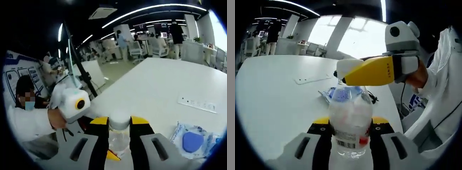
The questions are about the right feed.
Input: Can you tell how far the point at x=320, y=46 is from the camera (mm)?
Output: It's roughly 3022 millimeters from the lens.
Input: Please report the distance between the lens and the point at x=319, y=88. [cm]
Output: It's roughly 35.2 centimeters from the lens.
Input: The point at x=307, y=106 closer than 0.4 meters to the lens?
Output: Yes.
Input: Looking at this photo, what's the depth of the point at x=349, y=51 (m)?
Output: Close to 2.605 meters.
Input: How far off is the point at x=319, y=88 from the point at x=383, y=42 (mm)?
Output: About 2604 millimeters, straight-line.
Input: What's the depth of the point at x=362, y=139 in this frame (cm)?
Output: Depth: 7.4 centimeters.
